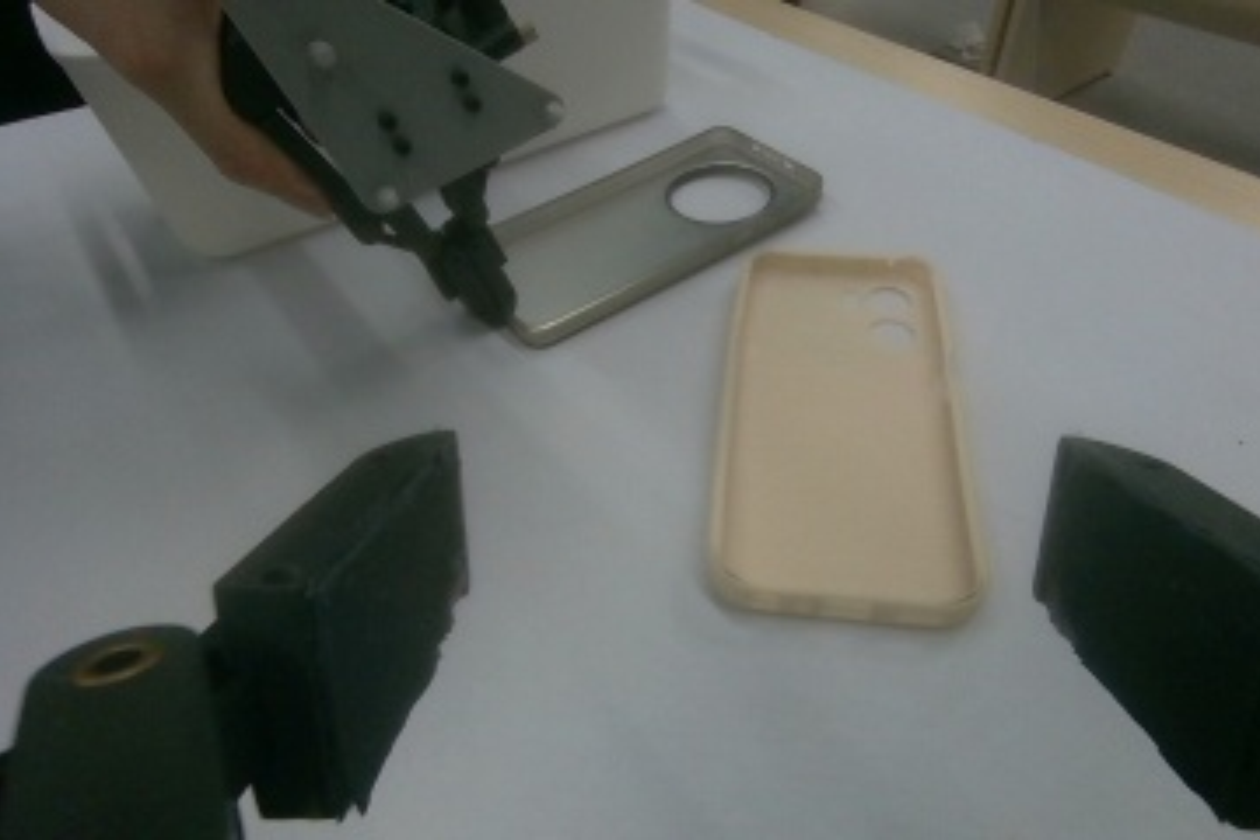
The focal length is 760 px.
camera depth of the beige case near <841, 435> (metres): 0.26
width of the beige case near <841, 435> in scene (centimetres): 8
